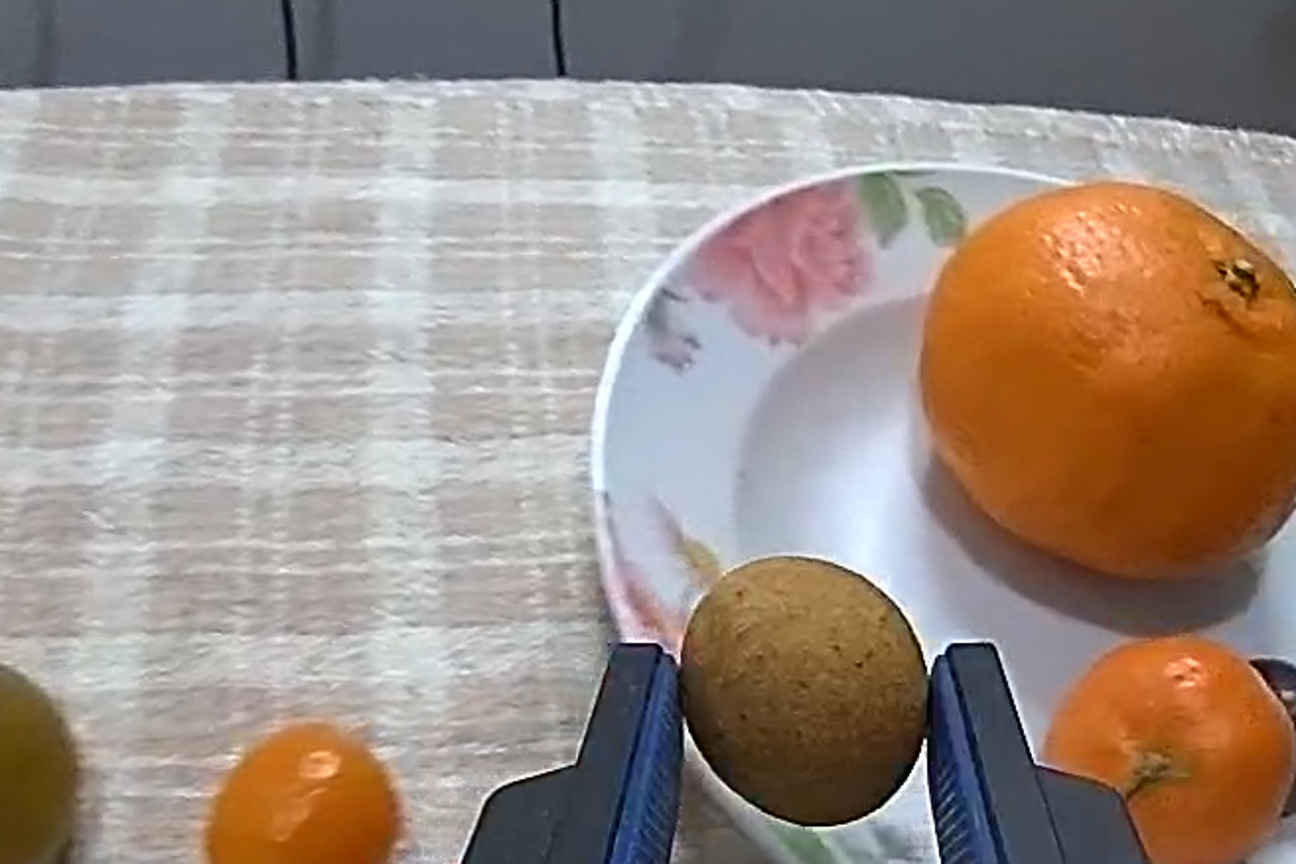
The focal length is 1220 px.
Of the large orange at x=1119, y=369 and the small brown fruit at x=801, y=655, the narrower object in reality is the small brown fruit.
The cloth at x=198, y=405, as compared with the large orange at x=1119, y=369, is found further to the left in the image.
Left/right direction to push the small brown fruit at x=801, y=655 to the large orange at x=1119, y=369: right.
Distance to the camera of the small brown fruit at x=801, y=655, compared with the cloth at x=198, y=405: closer.
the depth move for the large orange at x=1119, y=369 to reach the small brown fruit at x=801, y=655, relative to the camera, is closer
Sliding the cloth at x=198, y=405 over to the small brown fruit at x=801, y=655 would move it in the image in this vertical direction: down.
